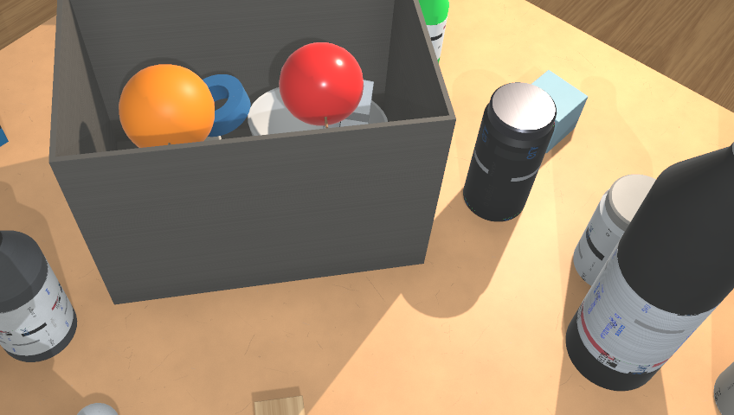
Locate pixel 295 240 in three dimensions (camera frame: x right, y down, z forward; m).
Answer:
(-0.064, 0.030, 0.705)

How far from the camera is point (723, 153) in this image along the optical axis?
1.684 ft

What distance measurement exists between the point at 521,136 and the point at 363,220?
0.522ft

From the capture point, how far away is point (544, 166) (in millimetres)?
862

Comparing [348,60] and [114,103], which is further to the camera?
[114,103]

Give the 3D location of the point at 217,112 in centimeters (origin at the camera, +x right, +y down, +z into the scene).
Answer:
(-13.5, -8.6, 71.0)

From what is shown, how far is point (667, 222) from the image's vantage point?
0.538m

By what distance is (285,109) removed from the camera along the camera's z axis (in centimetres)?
78.3

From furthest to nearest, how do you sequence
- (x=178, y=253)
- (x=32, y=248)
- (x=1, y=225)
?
(x=1, y=225), (x=178, y=253), (x=32, y=248)

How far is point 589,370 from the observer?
2.333 feet

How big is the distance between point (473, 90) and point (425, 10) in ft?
0.385

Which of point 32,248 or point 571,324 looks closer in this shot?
point 32,248

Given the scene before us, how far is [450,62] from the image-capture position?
944 mm

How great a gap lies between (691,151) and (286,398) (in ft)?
1.751

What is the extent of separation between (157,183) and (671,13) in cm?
176.3

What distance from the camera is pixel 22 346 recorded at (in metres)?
0.676

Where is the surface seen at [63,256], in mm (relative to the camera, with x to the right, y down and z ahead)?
(-296, 48, 767)

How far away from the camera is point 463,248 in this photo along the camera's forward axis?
2.613ft

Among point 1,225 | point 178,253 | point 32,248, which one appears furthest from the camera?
point 1,225

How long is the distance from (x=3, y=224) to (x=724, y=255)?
0.655 m

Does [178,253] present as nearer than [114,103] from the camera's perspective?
Yes

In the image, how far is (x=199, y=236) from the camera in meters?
0.671

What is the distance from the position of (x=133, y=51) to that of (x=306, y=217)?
24.0 centimetres
